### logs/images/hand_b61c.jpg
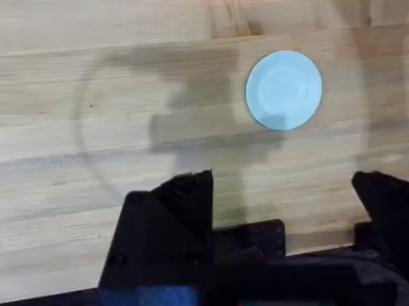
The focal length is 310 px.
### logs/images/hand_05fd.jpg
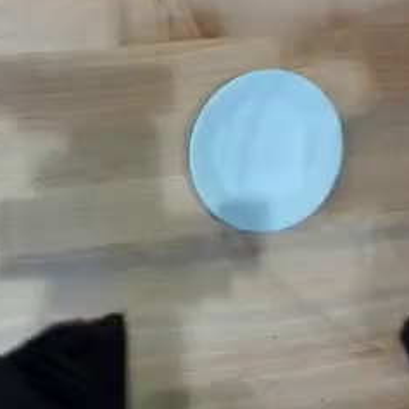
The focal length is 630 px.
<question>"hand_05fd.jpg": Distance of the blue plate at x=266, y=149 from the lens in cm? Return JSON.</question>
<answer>{"estimate_cm": 45.8}</answer>
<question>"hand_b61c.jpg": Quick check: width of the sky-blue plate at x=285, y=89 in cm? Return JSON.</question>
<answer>{"estimate_cm": 11.6}</answer>
